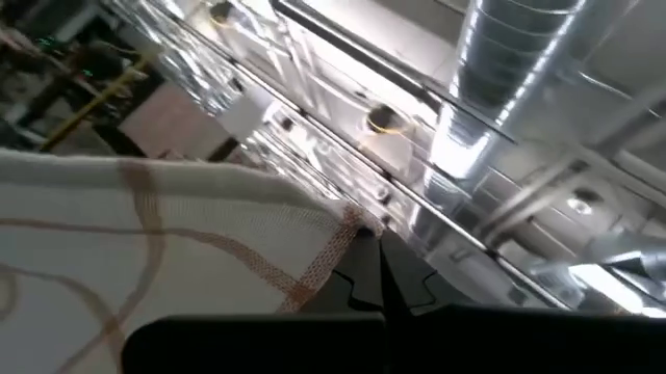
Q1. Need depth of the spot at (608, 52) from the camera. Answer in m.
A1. 1.77 m

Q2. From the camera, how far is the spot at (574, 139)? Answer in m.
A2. 2.31 m

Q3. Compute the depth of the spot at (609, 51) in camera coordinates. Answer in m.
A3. 1.76 m

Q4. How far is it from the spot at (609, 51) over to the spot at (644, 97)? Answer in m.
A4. 0.33 m

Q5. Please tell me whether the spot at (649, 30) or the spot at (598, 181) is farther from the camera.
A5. the spot at (598, 181)

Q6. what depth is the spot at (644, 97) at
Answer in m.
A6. 1.82 m

